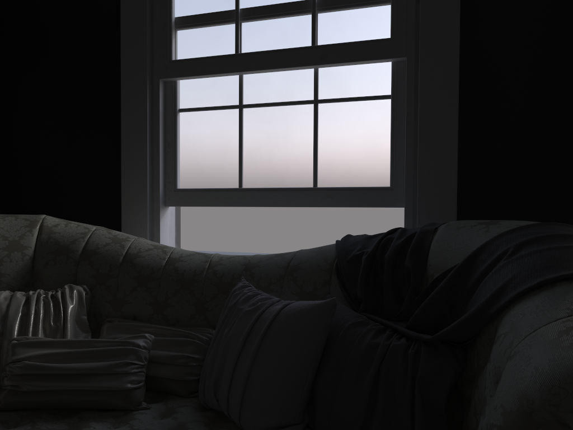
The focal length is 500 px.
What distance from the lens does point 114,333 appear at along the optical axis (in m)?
2.06

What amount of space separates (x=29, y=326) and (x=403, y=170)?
180 cm

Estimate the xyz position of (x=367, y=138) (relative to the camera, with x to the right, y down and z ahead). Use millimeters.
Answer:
(414, -439, 2525)

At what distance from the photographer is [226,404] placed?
1.63 metres

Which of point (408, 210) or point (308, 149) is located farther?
point (308, 149)

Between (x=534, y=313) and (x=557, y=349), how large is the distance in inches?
8.2

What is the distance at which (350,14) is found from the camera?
97.7 inches

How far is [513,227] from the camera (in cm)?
148

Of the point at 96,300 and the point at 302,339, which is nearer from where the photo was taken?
the point at 302,339

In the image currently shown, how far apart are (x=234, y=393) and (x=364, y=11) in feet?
6.23

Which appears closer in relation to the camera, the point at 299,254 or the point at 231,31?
the point at 299,254

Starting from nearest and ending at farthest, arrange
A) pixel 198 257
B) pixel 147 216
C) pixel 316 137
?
pixel 198 257, pixel 316 137, pixel 147 216

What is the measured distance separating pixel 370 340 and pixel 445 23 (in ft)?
5.12

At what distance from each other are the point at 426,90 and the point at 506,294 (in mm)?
1366

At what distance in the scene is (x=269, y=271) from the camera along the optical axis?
6.82 ft

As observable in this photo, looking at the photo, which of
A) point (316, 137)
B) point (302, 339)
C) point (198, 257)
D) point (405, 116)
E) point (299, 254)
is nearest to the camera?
point (302, 339)

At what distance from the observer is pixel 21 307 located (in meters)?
2.02

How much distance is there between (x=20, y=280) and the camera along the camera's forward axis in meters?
2.24

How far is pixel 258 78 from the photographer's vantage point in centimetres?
270

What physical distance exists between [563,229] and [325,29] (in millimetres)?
1638

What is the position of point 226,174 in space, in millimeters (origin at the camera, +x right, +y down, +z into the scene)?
(-334, -280, 2778)

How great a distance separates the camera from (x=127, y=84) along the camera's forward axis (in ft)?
9.32

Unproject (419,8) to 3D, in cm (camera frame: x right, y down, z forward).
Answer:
(63, -102, 232)
